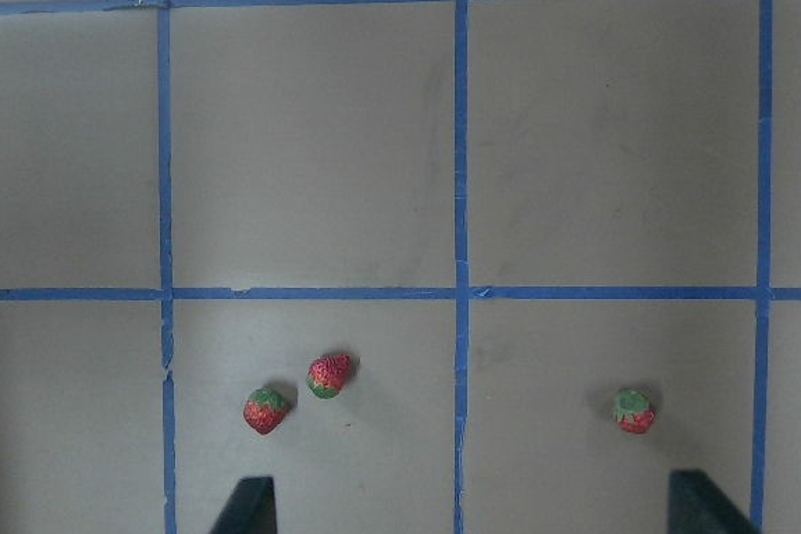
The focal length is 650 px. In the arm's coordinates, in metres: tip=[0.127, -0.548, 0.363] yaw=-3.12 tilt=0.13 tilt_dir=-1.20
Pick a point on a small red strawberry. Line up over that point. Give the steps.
Small red strawberry: pixel (267, 406)
Where the gripper would land: (461, 336)
Gap right in the image ~ -0.153 m
Gap up in the image ~ -0.050 m
Image right, in the arm's axes = (cos(yaw), sin(yaw)) = (cos(-3.12), sin(-3.12)) = (-1.000, -0.022)
Image up, in the arm's axes = (-sin(yaw), cos(yaw)) = (0.022, -1.000)
Move = gap right * image right + gap up * image up = -0.153 * (-1.000, -0.022) + (-0.050) * (0.022, -1.000) = (0.152, 0.053) m
New position = tip + move = (0.127, -0.548) + (0.152, 0.053) = (0.279, -0.495) m
Length of the move = sqrt(0.152**2 + 0.053**2) = 0.161 m
Lined up before the move (within 0.02 m)? 0.161 >= 0.02, so no
